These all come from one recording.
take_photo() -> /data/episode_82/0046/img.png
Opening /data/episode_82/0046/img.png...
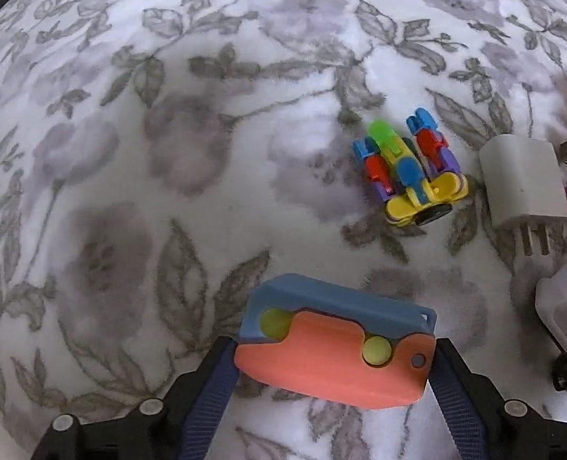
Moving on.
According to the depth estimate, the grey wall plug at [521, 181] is 118 mm from the camera.
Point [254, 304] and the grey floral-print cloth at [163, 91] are 132 mm apart.
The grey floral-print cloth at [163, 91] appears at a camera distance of 167 mm.
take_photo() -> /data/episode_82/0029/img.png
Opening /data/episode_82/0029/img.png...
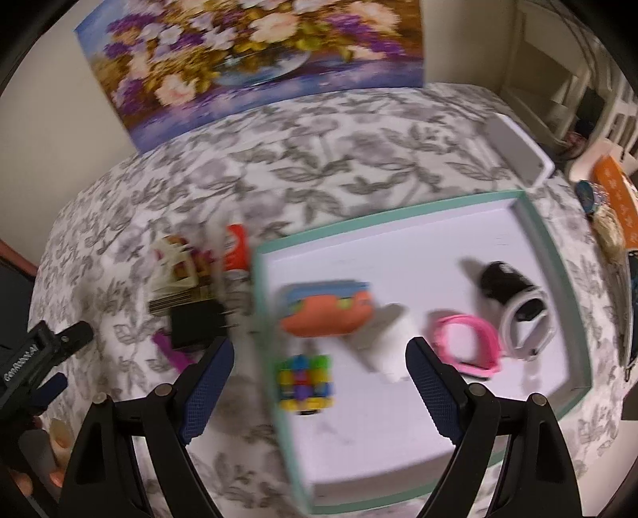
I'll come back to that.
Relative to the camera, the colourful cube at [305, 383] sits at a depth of 153 mm.
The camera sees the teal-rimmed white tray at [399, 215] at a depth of 204 mm.
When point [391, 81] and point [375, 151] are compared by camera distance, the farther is point [391, 81].
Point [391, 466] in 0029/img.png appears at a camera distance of 147 mm.
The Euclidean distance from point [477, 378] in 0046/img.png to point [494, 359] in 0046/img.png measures 63 mm.
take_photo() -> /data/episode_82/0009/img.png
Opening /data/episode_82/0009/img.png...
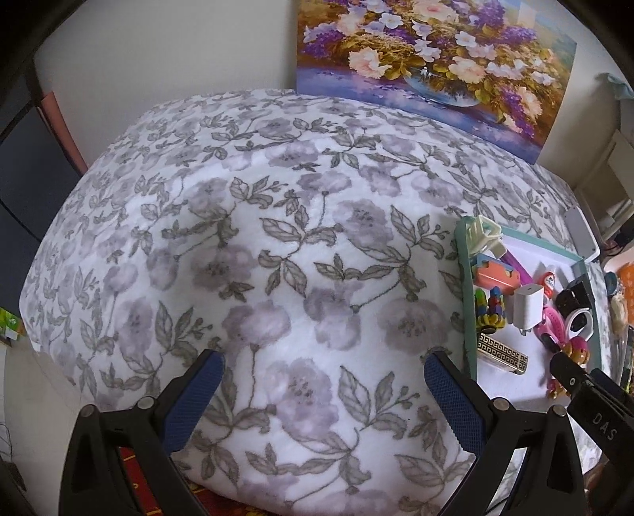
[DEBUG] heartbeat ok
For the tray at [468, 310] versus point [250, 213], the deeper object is point [250, 213].
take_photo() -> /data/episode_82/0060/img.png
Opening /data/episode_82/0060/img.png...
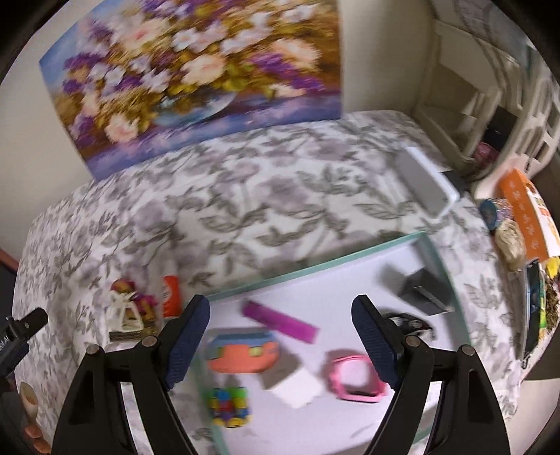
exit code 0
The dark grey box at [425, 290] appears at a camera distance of 176 mm.
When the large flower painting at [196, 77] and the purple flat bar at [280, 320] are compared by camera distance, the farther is the large flower painting.
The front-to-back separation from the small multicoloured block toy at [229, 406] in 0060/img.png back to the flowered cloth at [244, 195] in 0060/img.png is 147 mm.
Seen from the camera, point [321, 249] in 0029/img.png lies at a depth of 225 mm.
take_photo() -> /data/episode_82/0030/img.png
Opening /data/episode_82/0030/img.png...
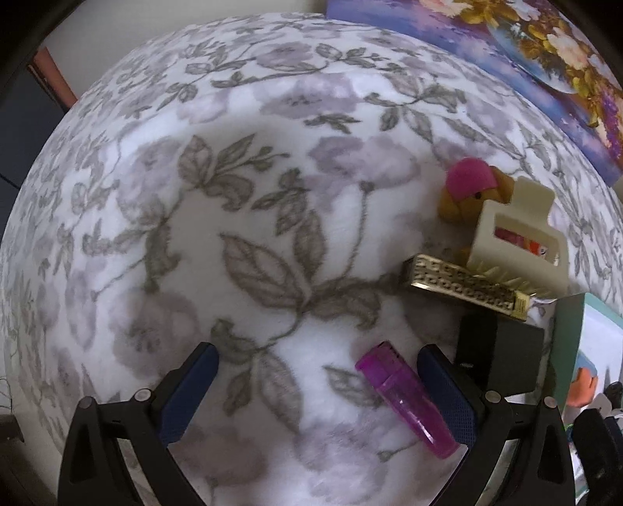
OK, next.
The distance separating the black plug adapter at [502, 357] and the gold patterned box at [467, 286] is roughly 39 mm.
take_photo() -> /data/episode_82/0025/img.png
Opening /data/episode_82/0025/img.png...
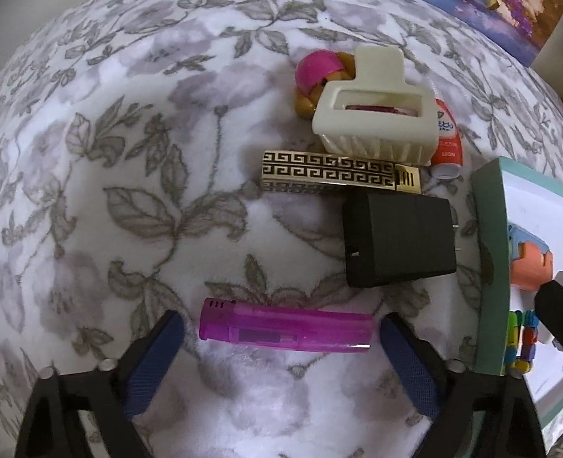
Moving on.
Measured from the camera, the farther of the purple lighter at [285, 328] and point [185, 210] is point [185, 210].
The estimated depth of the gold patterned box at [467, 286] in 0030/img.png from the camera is 97 mm.
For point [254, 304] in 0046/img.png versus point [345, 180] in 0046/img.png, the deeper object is point [345, 180] in 0046/img.png.
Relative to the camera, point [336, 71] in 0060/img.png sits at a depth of 287 mm.
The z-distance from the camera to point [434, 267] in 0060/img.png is 212 mm.
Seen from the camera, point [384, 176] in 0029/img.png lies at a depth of 251 mm.
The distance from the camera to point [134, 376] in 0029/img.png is 208 mm.
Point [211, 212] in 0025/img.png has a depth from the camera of 123 mm.
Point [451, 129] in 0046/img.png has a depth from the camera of 155 mm.
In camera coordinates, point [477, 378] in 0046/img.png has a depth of 76 mm.
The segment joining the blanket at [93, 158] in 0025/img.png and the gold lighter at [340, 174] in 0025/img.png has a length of 154 mm.
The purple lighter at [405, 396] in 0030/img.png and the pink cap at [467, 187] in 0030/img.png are 108 mm apart.
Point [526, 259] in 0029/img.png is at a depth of 188 mm.
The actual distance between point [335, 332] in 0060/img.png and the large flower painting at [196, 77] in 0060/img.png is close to 429 mm.
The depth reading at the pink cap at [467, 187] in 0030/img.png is 99 mm.
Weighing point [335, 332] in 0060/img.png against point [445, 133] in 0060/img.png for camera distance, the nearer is point [335, 332] in 0060/img.png.
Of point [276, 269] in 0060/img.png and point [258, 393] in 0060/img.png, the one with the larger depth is point [276, 269] in 0060/img.png.
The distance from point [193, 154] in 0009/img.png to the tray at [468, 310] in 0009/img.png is 458 mm.
